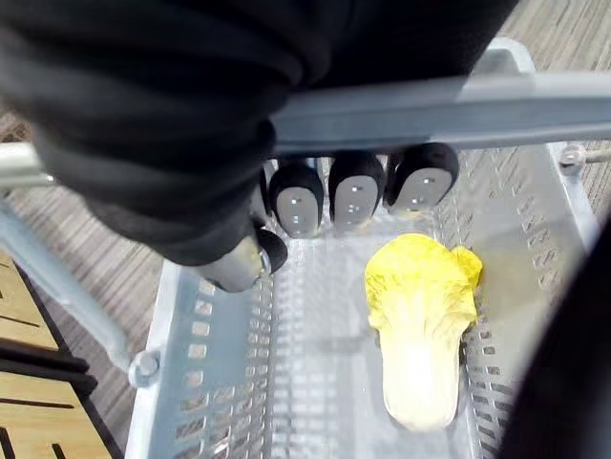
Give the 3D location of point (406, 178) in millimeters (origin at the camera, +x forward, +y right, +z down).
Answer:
(83, 31, -18)

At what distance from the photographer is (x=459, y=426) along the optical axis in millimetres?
257

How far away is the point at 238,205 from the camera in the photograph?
0.064m

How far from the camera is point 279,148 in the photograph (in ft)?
0.264

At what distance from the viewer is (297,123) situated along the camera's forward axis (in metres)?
0.073

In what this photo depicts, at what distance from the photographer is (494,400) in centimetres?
21.7

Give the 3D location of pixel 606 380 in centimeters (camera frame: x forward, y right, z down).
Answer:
(13.8, 15.2, 6.9)

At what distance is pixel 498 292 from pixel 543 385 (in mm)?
60

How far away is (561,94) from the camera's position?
0.213 ft

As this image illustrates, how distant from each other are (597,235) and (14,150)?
22.8cm

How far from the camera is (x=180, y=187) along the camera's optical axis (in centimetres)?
5.1

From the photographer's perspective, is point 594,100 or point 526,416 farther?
point 526,416

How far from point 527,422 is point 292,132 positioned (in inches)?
9.18

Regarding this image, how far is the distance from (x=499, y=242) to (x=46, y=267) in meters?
0.245

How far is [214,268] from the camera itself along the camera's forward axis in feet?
0.271

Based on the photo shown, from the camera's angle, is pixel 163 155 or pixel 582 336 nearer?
pixel 163 155

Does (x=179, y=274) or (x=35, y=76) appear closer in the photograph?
(x=35, y=76)

